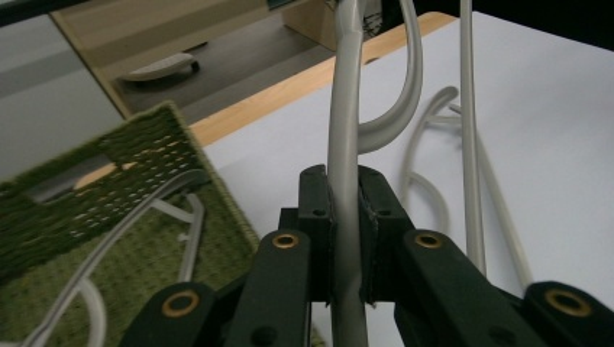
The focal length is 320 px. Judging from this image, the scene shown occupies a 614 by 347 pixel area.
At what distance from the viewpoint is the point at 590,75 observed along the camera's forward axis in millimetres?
457

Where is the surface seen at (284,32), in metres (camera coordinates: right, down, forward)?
(-0.152, -0.936, 2.076)

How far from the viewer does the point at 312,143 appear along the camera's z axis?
1.439 ft

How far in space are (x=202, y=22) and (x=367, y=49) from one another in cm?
101.2

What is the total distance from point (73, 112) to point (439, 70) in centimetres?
133.8

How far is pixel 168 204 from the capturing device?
352 mm

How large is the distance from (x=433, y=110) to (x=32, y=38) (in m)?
1.303

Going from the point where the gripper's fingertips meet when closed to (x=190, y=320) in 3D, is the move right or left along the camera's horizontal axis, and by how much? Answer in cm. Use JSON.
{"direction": "left", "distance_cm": 3.0}

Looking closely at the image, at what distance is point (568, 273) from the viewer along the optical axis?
28.1 centimetres

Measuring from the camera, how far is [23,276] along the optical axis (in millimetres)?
342

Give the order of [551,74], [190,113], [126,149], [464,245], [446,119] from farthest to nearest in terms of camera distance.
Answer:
[190,113], [551,74], [446,119], [126,149], [464,245]

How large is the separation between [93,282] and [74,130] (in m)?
1.205

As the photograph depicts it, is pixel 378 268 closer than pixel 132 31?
Yes

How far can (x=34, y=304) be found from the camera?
0.320 m

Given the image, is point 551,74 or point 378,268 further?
point 551,74

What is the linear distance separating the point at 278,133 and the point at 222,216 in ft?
0.519

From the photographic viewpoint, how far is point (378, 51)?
2.015 ft

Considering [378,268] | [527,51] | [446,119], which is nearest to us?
[378,268]

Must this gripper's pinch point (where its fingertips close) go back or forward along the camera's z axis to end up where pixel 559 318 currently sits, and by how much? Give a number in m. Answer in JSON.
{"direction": "back", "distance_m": 0.060}

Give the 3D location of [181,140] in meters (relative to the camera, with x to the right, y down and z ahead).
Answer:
(-0.148, -0.038, 0.369)

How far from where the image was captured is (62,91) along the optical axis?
3.821ft

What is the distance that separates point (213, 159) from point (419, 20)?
54.7 cm

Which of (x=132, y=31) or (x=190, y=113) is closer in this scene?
(x=132, y=31)

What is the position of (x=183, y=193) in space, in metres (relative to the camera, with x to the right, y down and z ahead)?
(-0.156, 0.024, 0.394)

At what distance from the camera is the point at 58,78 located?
113.7 centimetres

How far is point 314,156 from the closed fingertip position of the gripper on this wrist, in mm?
311

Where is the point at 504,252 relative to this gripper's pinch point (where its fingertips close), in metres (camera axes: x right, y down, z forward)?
(0.181, 0.069, 0.188)
